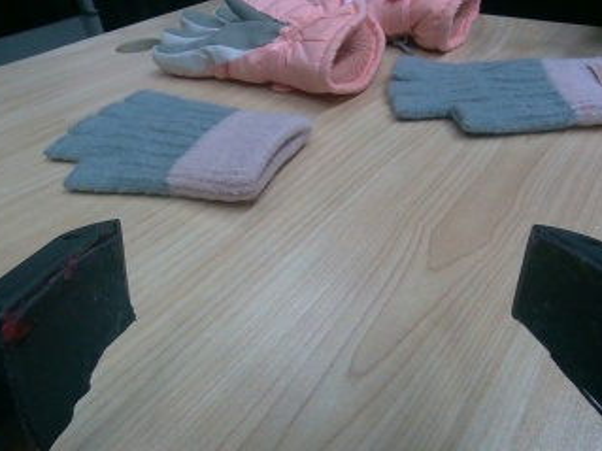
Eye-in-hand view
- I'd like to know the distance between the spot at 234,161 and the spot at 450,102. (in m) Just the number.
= 0.150
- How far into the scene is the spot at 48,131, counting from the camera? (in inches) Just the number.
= 11.2
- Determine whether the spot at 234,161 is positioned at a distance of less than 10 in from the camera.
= yes
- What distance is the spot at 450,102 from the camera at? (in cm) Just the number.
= 26.8
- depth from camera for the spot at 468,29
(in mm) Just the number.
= 371
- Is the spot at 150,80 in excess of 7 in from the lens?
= yes
